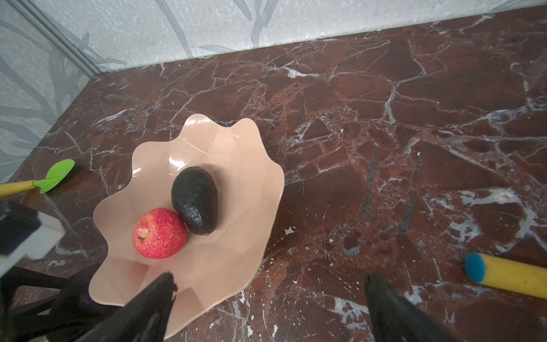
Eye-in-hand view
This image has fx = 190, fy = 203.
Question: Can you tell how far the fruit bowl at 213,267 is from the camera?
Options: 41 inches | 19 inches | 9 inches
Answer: 9 inches

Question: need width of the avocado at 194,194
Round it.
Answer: 2 inches

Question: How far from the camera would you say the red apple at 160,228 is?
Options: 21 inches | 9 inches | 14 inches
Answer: 9 inches

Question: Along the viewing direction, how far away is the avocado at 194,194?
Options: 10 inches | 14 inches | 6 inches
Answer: 10 inches

